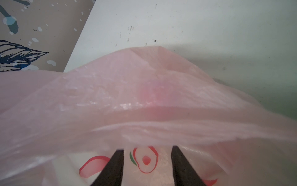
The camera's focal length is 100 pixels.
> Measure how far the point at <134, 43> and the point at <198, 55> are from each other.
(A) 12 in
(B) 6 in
(B) 6 in
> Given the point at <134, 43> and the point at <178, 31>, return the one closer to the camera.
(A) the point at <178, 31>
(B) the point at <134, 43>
(A) the point at <178, 31>
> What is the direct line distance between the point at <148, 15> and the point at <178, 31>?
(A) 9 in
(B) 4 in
(B) 4 in
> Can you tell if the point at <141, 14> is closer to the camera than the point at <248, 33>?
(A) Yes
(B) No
(B) No
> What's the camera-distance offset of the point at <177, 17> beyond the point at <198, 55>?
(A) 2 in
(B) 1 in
(A) 2 in
